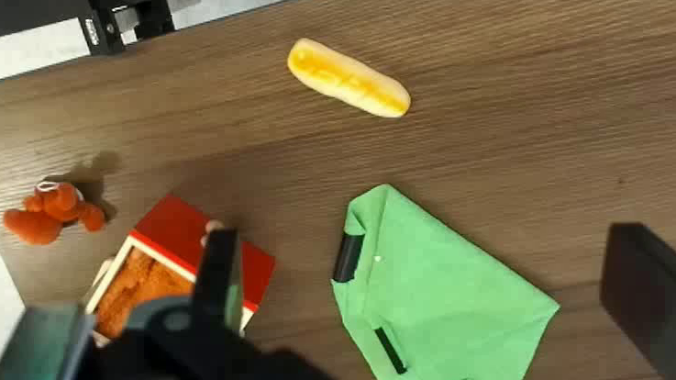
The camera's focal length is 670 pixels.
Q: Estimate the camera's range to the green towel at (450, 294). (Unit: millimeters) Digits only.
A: 573
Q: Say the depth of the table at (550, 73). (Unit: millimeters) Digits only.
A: 508
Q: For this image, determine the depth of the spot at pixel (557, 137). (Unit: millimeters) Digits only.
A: 524
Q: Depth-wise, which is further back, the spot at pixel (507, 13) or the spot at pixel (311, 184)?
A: spot at pixel (311, 184)
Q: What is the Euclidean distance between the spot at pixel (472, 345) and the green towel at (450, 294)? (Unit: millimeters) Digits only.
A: 50
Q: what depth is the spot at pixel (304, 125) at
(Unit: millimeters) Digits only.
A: 553
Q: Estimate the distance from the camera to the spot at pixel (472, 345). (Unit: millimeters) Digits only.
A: 581
